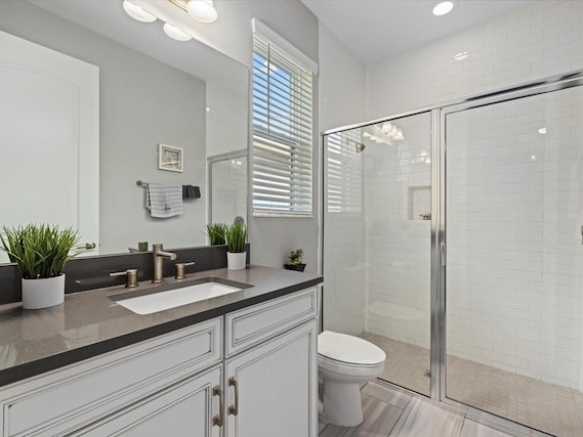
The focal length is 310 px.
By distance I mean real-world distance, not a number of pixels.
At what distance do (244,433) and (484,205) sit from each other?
2.12 meters

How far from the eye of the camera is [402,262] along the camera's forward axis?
238 cm

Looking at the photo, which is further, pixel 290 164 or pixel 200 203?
pixel 290 164

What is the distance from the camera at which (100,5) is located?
126cm

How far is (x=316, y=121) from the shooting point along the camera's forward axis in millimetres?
2399

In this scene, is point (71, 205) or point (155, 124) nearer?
point (71, 205)

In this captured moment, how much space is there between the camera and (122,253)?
4.28ft

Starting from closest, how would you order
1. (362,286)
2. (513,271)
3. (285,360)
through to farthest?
(285,360) < (513,271) < (362,286)

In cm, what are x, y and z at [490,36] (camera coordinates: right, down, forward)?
(157, -144, 237)

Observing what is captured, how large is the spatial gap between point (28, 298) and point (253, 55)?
65.5 inches

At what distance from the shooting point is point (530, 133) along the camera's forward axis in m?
1.98

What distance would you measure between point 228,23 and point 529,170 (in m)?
2.11

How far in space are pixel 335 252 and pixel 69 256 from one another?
6.02 ft

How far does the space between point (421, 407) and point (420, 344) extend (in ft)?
1.35

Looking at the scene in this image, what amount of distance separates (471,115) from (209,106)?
1770 millimetres

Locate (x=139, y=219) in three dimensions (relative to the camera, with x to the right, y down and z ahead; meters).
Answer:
(-0.66, 0.00, 1.36)

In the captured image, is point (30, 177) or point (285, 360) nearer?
point (30, 177)

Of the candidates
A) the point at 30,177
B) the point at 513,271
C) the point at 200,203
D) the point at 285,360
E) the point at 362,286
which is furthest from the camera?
the point at 362,286

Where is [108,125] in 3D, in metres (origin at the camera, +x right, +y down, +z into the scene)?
(-0.74, -0.38, 1.26)

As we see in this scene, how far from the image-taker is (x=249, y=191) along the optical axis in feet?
6.03

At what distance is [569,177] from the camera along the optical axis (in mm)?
1797

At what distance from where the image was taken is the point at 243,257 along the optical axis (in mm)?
1674

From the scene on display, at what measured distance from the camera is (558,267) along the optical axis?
6.21ft
